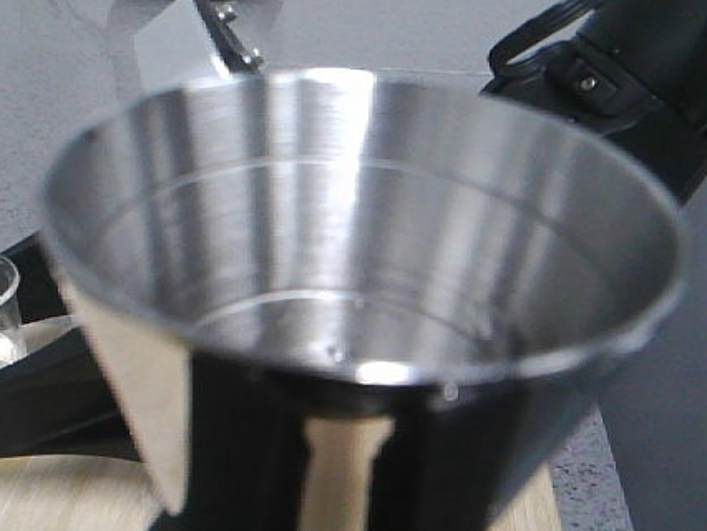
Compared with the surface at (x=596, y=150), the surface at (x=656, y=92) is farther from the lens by 0.19 m.
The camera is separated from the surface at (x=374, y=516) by 0.06 m.
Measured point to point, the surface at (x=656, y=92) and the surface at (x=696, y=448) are 0.79 m apart.
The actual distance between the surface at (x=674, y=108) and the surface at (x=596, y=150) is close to 0.22 m.
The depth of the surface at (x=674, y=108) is 0.28 m.
